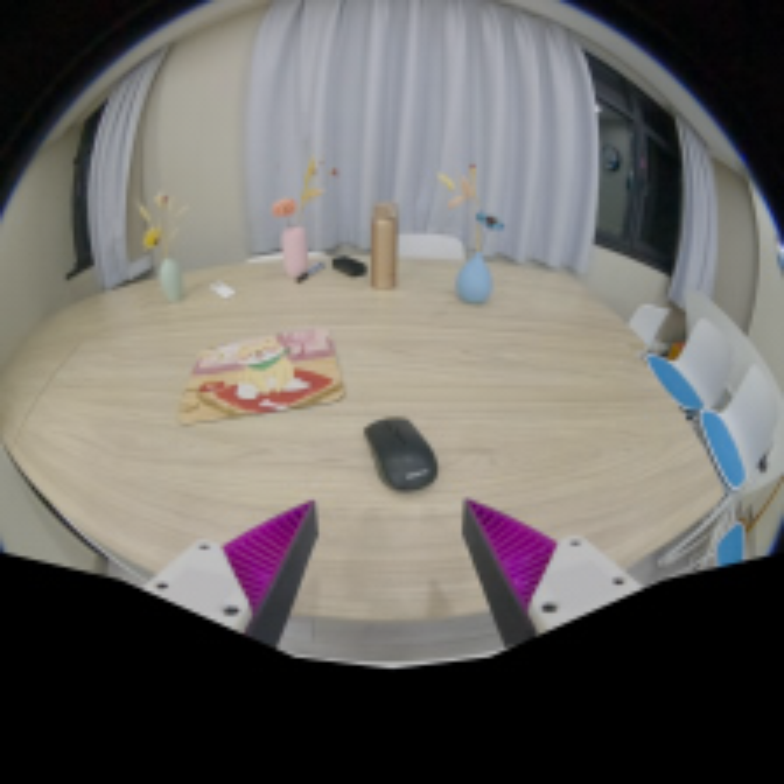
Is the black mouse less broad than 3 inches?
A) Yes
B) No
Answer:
A
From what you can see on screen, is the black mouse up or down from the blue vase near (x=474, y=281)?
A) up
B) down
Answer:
B
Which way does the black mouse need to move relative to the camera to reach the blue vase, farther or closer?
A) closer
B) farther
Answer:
B
